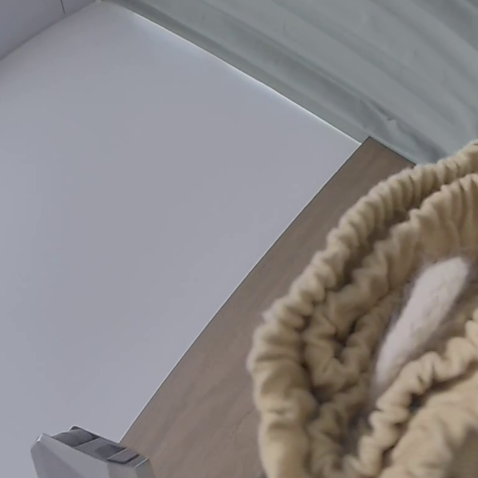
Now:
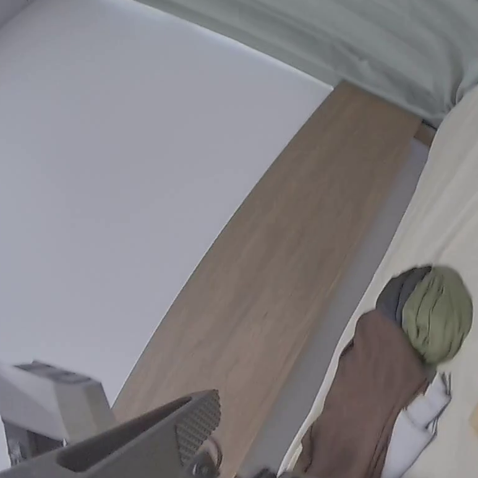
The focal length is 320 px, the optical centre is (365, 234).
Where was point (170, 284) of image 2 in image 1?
[188, 328]
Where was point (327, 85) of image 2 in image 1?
[354, 141]
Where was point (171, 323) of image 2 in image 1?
[186, 368]
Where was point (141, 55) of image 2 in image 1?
[174, 88]
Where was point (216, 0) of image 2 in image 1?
[253, 44]
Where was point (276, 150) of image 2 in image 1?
[301, 203]
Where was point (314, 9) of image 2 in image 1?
[349, 67]
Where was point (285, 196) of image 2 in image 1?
[307, 252]
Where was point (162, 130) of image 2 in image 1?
[190, 169]
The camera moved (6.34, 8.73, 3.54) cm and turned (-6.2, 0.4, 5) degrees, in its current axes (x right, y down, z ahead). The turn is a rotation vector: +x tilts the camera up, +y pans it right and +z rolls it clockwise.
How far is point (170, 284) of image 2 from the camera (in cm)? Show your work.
In image 1: (188, 328)
Lens distortion: too large to triangulate
Depth ≈ 87.8 cm
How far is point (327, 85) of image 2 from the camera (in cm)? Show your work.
In image 1: (354, 141)
Lens distortion: too large to triangulate
Depth ≈ 133.6 cm
